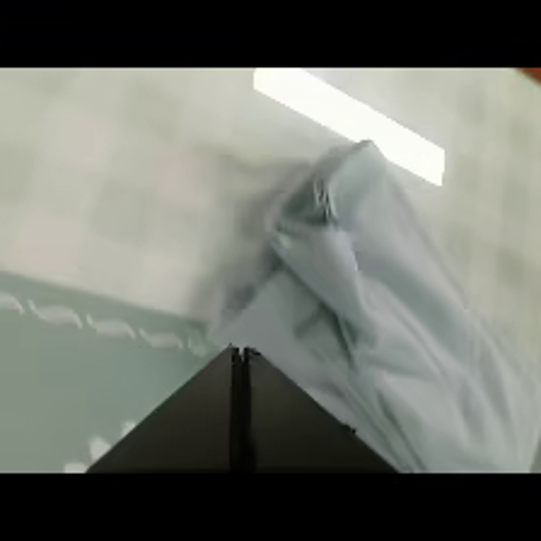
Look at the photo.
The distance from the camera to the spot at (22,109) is 34.9 cm.
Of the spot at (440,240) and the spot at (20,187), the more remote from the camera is the spot at (440,240).
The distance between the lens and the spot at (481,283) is 53.6 cm.
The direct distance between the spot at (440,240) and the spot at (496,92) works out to 19.6 cm.
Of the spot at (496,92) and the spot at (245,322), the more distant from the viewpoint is the spot at (496,92).
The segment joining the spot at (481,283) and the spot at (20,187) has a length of 40.4 cm.
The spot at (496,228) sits 56.0 cm from the camera.
